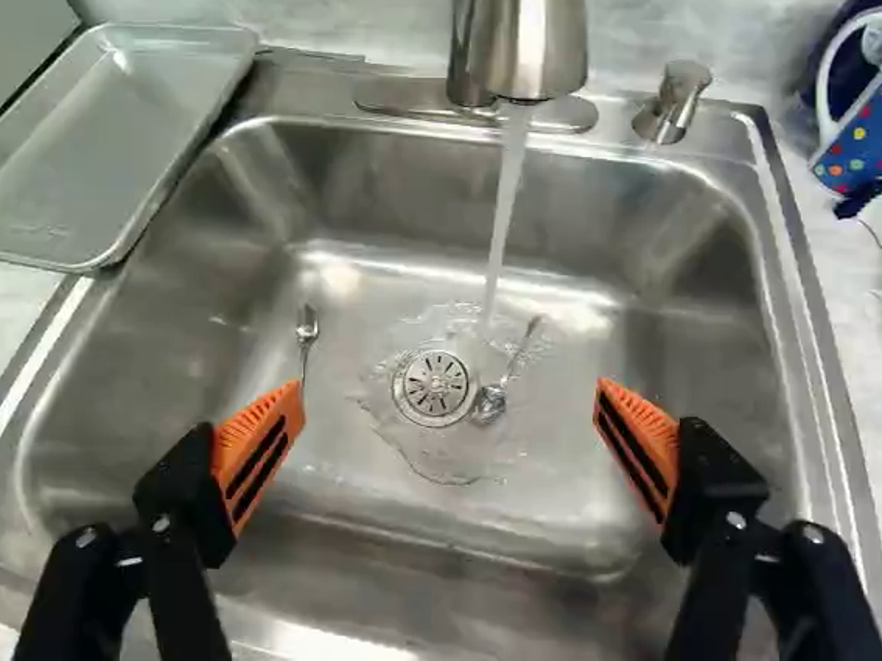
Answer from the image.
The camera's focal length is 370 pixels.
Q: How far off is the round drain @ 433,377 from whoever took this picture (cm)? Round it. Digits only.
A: 50
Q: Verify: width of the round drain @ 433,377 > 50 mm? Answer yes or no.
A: Yes
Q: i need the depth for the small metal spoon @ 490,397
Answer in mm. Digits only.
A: 480
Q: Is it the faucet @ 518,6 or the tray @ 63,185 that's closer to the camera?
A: faucet
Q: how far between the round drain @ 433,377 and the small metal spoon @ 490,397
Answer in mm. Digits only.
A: 80
